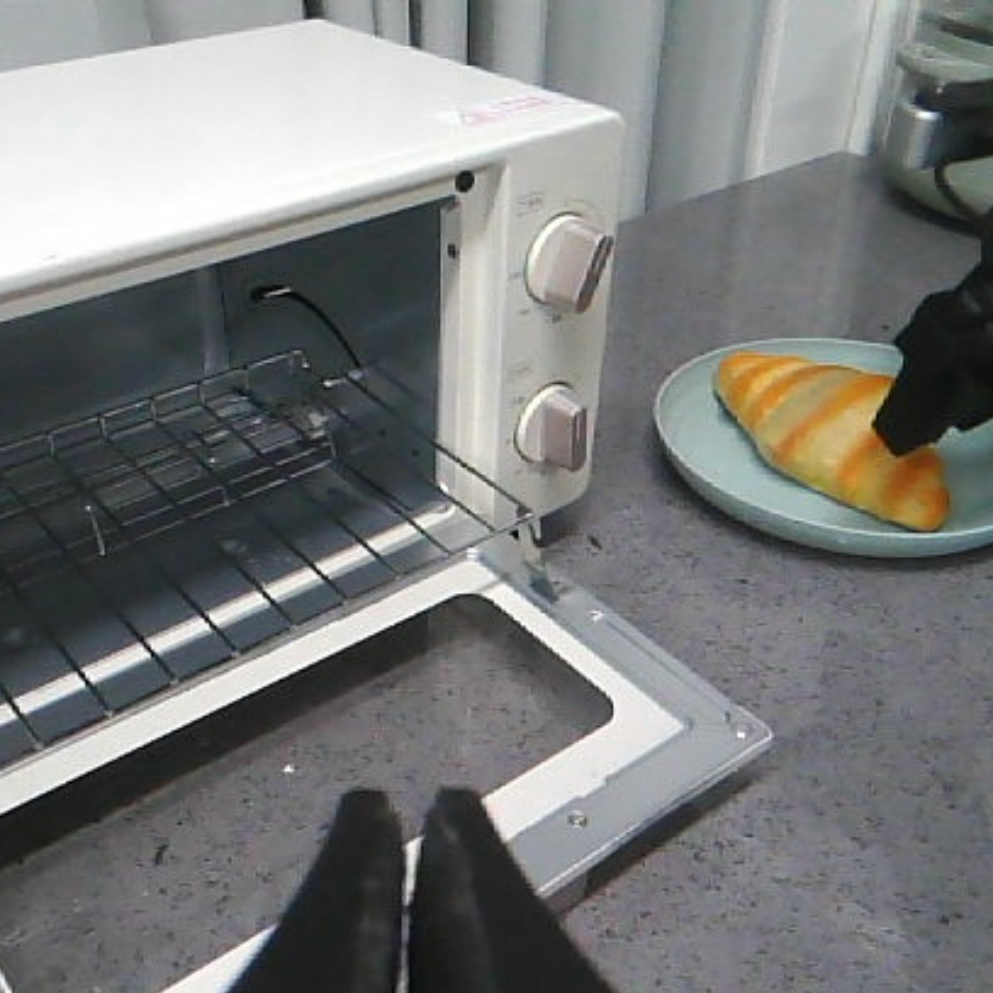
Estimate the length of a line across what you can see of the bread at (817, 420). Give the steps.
Actual size ~ 12.8 cm
Edge pixels: (717, 382), (942, 469)
Size in the image = sqrt((942 - 717)**2 + (469 - 382)**2) = 241 px
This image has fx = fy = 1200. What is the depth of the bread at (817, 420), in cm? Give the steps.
Depth = focal length * actual size / size in the image = 1200 * 12.8 / 241 = 63.7 cm
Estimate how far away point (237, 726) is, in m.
0.468
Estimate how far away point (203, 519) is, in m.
0.517
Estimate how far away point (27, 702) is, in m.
0.413
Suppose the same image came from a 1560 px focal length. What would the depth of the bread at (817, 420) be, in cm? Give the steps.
Depth = focal length * actual size / size in the image = 1560 * 12.8 / 241 = 82.9 cm
